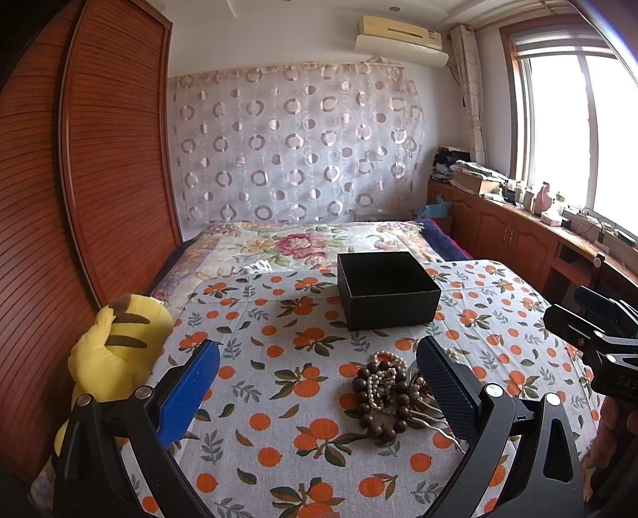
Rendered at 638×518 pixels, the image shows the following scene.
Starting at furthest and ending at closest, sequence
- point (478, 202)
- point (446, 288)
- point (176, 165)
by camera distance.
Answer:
point (176, 165), point (478, 202), point (446, 288)

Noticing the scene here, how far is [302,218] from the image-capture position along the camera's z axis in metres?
2.224

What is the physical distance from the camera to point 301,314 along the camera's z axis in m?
0.359

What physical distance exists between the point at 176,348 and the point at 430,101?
261.2 centimetres

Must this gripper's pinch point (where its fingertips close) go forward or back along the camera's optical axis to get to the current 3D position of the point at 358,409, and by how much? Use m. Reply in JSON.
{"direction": "forward", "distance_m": 0.079}

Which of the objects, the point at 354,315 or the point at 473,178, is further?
the point at 473,178

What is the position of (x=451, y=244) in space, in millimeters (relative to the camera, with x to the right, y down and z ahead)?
(741, -152, 1230)

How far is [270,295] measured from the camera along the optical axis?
0.404 metres

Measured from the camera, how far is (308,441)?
0.615 feet

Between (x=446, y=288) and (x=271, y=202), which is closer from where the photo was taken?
(x=446, y=288)

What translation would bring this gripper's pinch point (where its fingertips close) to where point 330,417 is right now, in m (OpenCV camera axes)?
(0.012, 0.109, 0.081)

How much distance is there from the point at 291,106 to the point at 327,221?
111.9 centimetres

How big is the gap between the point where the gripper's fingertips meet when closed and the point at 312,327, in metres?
0.207

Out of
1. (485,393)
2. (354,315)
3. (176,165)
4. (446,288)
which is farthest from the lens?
(176,165)

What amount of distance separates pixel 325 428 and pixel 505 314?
0.344m

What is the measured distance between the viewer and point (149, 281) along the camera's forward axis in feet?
2.998

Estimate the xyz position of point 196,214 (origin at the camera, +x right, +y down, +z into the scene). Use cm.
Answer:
(-115.1, -52.9, 206.5)

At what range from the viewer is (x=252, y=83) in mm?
1585

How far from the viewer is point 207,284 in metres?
0.439

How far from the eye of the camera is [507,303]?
1.146 feet

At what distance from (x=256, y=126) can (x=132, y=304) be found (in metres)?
1.872

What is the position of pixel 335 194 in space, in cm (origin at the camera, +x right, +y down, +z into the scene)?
(15.0, -69.7, 214.8)

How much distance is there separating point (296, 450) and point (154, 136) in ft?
4.393

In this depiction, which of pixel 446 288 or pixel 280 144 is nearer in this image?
pixel 446 288

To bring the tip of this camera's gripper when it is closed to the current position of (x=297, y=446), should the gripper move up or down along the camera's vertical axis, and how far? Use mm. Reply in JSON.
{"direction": "down", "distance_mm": 126}

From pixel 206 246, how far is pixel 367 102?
1.784 metres

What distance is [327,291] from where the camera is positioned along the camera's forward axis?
0.411 m
